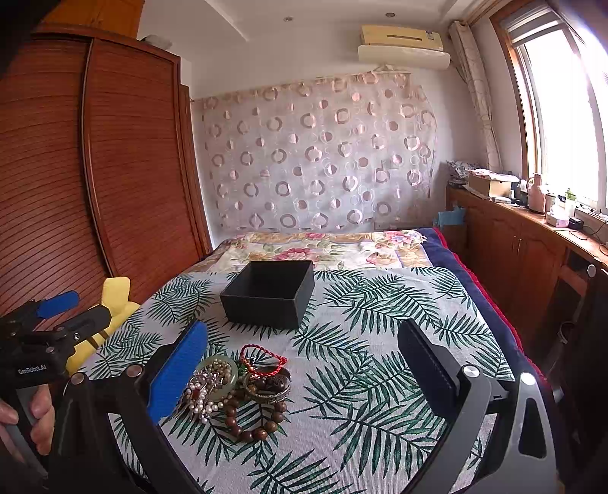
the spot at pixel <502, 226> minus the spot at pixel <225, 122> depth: -88.0 centimetres
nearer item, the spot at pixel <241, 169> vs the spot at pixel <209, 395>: The spot at pixel <209, 395>
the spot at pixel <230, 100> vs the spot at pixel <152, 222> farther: The spot at pixel <230, 100>
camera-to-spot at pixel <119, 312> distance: 57.3 centimetres
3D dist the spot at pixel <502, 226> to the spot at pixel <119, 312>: 199.1 centimetres
